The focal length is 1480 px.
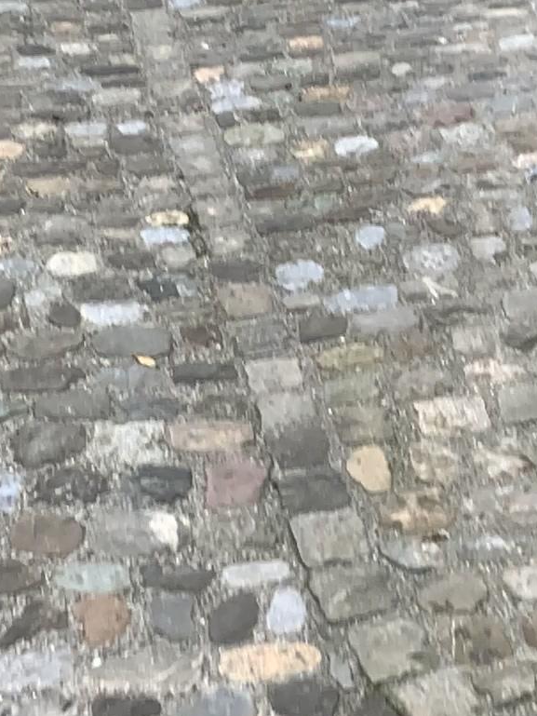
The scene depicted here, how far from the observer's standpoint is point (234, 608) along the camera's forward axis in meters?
1.79

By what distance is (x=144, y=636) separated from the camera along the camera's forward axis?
69.2 inches

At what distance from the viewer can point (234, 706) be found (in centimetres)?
166

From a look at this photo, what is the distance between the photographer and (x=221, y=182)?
8.87ft

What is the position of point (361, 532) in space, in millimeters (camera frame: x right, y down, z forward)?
(119, 222, 1896)

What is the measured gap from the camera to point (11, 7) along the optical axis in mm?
3481

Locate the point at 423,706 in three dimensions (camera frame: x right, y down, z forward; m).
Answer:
(0.17, 0.39, 1.64)

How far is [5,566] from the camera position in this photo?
186cm

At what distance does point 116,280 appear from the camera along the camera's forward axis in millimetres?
2416

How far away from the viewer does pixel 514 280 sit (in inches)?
92.5

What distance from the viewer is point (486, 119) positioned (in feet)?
9.41
